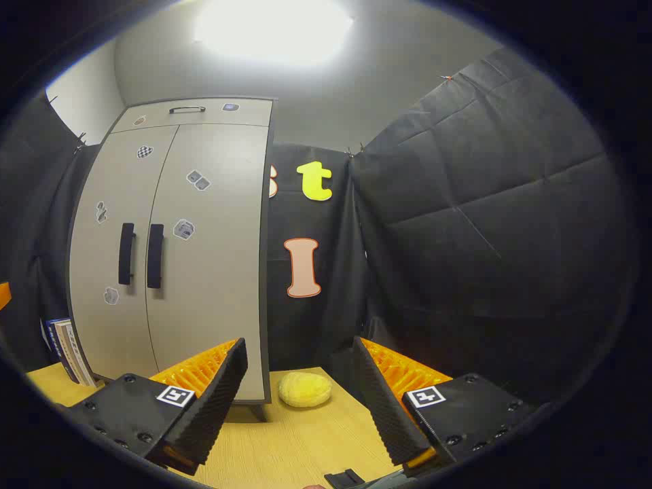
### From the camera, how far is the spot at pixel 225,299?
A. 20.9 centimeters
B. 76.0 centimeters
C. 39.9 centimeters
C.

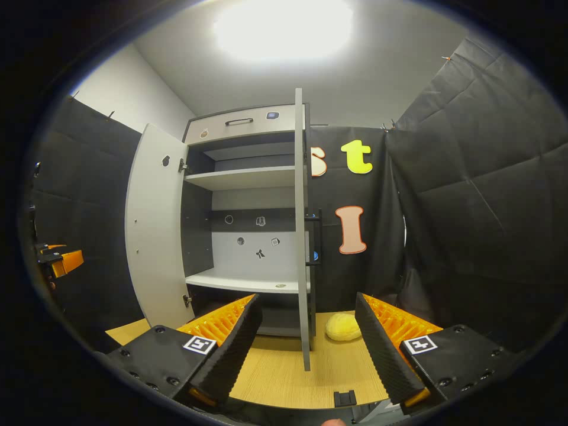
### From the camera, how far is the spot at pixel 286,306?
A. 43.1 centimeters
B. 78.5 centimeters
B.

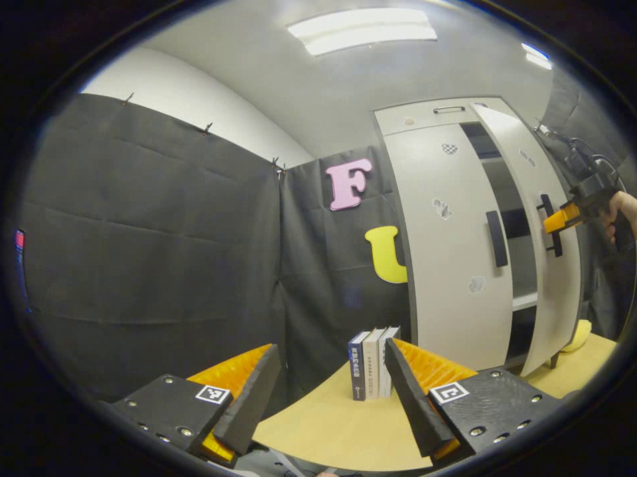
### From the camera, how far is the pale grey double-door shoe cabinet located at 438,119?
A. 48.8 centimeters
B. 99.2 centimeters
A.

